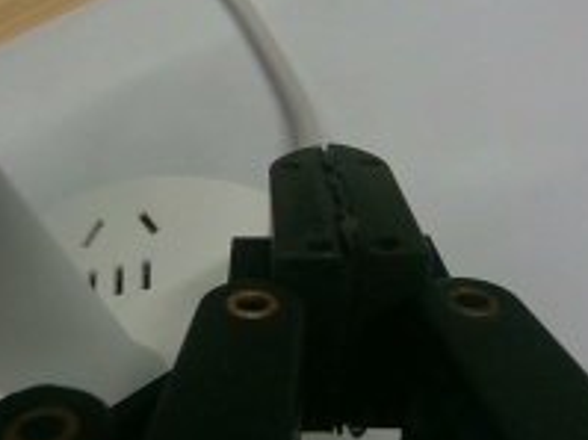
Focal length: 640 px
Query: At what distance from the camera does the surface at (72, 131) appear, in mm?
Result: Roughly 214 mm from the viewpoint.
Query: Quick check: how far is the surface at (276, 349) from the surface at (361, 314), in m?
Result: My estimate is 0.018 m.
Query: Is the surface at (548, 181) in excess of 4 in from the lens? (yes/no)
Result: Yes
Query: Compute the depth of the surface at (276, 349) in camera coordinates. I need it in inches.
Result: Depth: 2.6 in.
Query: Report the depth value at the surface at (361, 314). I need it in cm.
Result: The surface at (361, 314) sits about 7.9 cm away.
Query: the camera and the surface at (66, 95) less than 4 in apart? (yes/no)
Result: No
